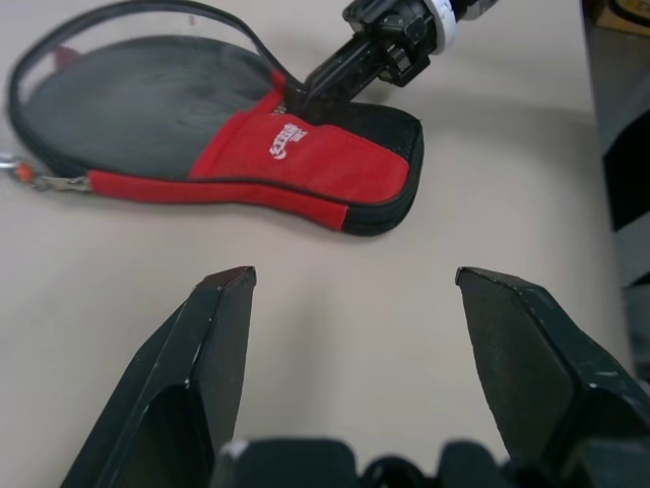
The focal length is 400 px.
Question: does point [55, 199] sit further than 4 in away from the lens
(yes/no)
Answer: yes

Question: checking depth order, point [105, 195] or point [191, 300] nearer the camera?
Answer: Point [191, 300] is closer to the camera.

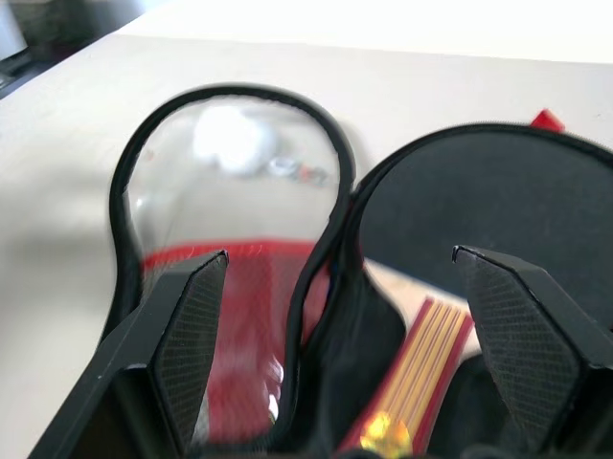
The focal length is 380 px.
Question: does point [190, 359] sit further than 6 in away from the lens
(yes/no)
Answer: no

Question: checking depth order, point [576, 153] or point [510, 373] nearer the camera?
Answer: Point [510, 373] is closer to the camera.

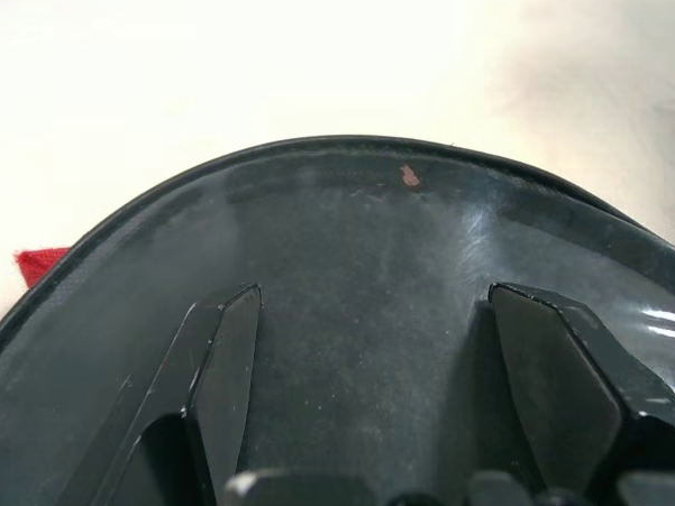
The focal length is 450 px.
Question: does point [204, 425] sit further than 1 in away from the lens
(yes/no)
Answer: yes

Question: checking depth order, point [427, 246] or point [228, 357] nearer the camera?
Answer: Point [228, 357] is closer to the camera.

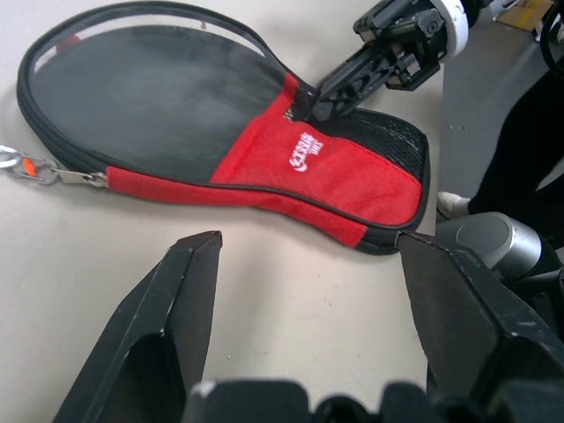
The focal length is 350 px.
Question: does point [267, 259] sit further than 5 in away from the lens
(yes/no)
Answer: yes

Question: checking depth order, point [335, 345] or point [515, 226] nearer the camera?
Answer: Point [335, 345] is closer to the camera.

